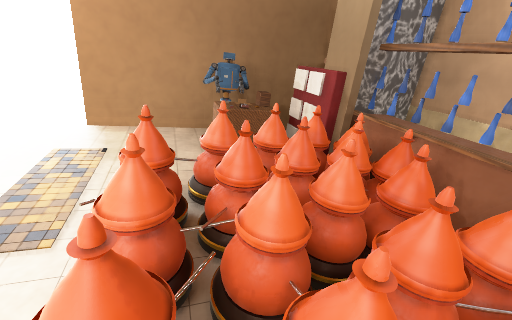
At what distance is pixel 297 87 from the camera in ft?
13.227

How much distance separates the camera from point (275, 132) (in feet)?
9.068

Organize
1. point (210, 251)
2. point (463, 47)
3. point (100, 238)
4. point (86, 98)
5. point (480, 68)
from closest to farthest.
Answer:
1. point (100, 238)
2. point (210, 251)
3. point (463, 47)
4. point (480, 68)
5. point (86, 98)

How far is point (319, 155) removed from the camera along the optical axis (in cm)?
306.0

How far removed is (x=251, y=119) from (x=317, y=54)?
2722 millimetres

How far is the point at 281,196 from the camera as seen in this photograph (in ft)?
4.234

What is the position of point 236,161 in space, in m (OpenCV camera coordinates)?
(-0.143, 0.011, 1.863)

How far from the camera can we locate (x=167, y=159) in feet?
6.661

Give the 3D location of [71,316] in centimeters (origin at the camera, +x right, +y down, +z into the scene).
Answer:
(-48.0, 40.7, 65.9)

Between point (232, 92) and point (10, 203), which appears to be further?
point (232, 92)

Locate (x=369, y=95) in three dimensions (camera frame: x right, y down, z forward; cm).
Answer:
(151.7, -86.2, 339.0)

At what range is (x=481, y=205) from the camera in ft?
6.653

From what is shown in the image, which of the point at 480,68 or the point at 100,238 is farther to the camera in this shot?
the point at 480,68

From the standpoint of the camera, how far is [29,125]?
4.279 m

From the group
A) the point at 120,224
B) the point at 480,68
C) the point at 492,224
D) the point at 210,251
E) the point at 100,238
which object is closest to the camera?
the point at 100,238

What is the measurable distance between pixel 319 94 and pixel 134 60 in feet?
10.759

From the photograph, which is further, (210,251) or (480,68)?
(480,68)

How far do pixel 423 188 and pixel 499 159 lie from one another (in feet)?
2.299

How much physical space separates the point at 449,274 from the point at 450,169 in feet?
4.906

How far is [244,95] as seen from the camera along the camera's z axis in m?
5.312

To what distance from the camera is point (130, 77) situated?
4.545 metres

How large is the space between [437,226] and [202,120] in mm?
4666

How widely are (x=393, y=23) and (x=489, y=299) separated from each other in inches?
115.96
